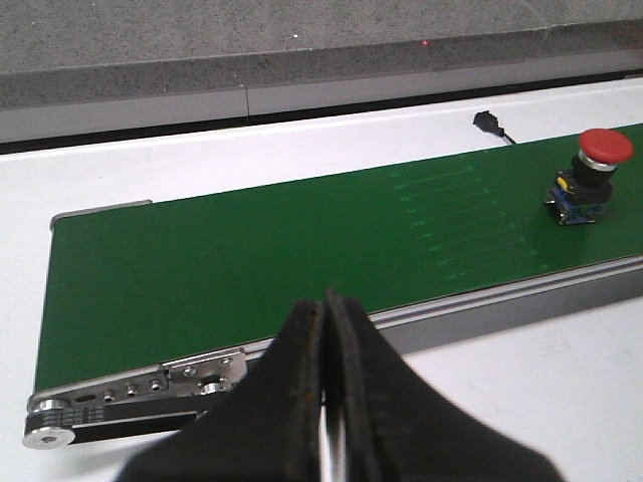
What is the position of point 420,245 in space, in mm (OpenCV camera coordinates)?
(77, 21, 389)

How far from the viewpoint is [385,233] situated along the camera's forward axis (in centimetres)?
39.8

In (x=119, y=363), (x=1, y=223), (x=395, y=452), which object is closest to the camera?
(x=395, y=452)

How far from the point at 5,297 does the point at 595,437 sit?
1.582 feet

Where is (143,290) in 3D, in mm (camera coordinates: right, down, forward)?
(-128, 51, 353)

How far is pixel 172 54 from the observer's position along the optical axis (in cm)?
52.8

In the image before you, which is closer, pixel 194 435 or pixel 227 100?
pixel 194 435

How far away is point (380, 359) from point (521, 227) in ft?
1.154

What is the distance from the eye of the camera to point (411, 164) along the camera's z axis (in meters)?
0.455

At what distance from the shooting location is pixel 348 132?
60.3cm

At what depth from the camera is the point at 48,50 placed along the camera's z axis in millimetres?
524

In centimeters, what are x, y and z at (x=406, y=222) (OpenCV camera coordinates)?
(6.9, 0.3, 40.6)

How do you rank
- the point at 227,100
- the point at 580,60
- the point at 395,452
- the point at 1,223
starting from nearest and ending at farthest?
the point at 395,452 → the point at 1,223 → the point at 227,100 → the point at 580,60

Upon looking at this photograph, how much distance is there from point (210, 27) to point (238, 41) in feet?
0.155

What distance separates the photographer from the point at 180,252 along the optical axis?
1.241 ft

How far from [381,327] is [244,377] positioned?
289 mm

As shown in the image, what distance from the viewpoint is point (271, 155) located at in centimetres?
56.8

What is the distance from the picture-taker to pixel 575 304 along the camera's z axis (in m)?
0.422

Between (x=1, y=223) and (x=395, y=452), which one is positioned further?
(x=1, y=223)

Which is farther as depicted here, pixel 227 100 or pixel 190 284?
pixel 227 100

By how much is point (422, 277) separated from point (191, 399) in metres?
0.181

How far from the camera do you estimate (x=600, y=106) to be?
0.655 m

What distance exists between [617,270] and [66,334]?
0.410 meters
